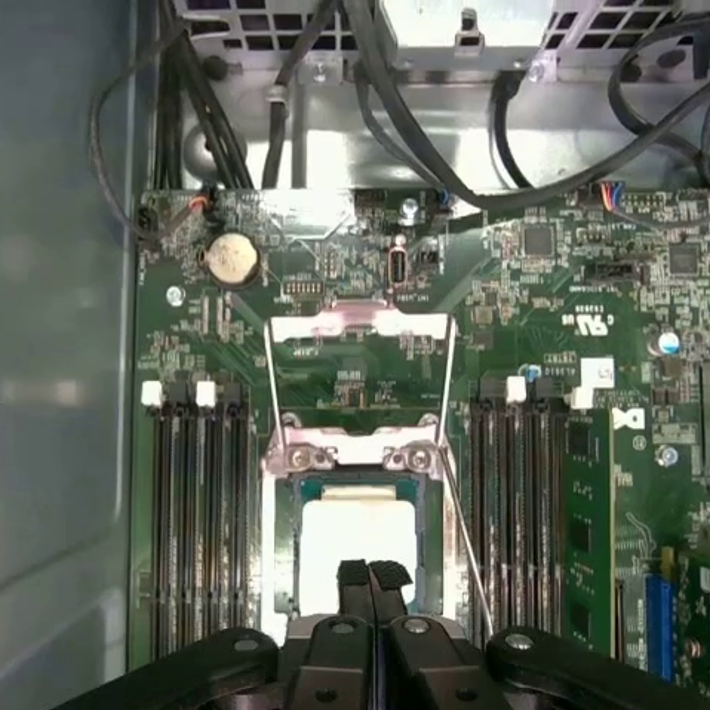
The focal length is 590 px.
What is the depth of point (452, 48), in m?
0.160
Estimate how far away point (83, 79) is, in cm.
19.6
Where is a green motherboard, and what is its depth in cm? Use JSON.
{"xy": [559, 349], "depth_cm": 23.3}
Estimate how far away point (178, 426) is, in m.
0.231
